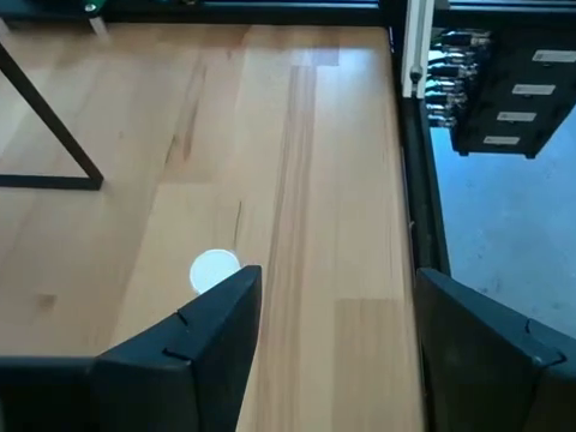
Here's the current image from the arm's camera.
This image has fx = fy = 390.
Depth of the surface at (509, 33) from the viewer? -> 386 millimetres.
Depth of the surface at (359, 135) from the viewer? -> 329 millimetres.
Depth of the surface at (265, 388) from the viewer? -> 228 millimetres.
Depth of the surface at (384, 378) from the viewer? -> 228 millimetres.
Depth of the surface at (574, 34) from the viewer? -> 374 millimetres.
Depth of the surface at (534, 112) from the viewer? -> 454 millimetres.
